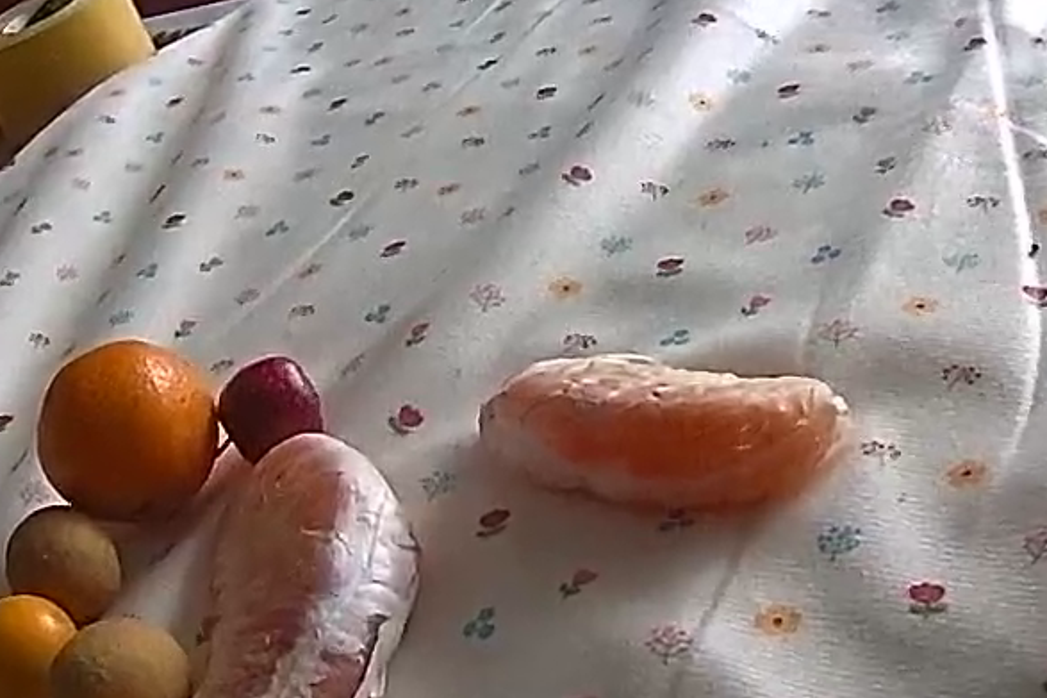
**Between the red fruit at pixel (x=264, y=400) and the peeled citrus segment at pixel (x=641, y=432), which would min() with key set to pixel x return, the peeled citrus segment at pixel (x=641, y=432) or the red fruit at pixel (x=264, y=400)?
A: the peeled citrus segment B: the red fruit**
B

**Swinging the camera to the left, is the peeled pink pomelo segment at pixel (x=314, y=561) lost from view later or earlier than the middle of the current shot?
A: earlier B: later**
B

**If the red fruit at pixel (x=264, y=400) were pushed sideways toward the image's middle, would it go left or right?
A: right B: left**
A

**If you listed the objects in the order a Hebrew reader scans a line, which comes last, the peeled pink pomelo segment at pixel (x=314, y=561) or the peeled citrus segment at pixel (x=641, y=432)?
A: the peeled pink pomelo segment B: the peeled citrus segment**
A

